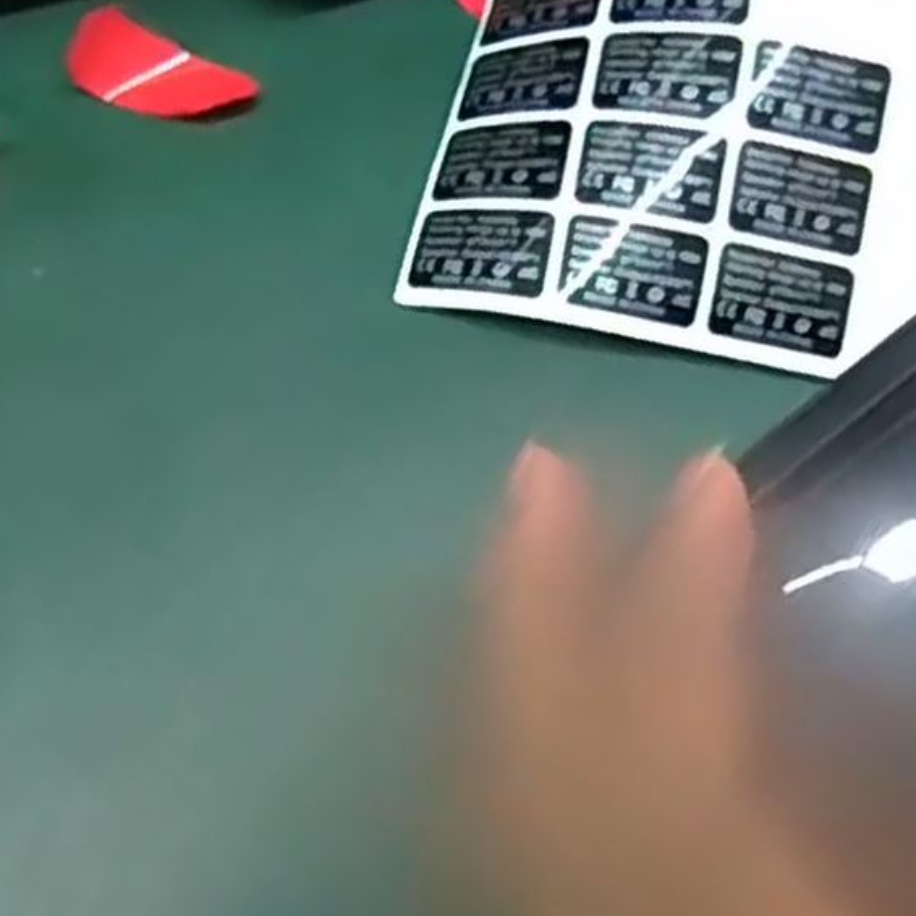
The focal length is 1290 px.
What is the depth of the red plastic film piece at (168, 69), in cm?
28.3
